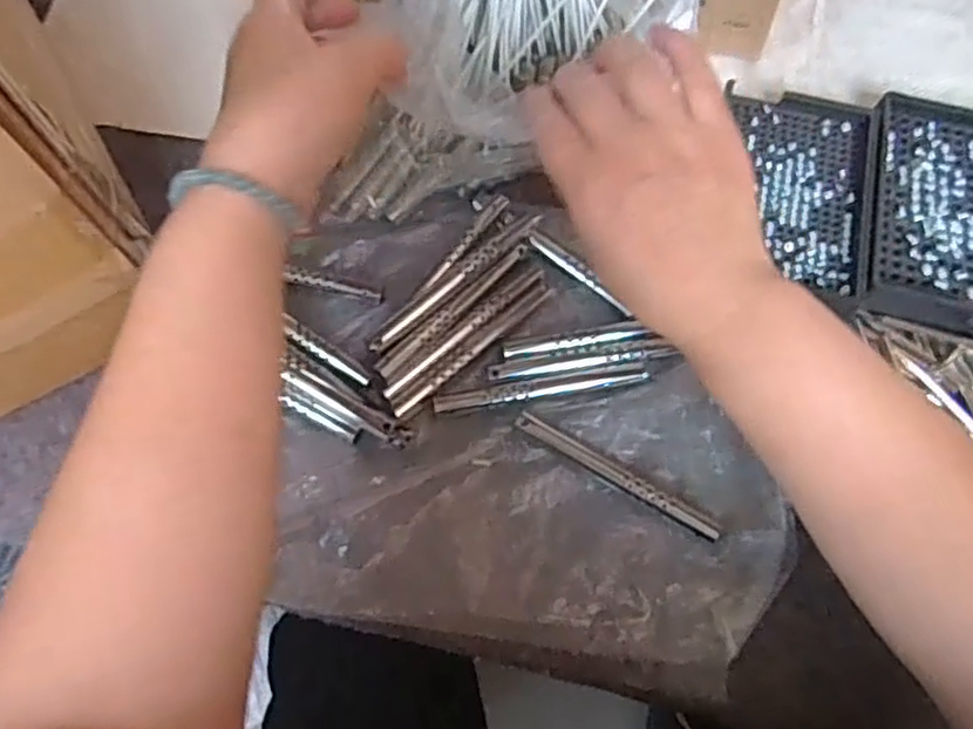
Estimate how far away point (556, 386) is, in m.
0.389
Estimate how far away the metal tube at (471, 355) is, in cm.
39.9
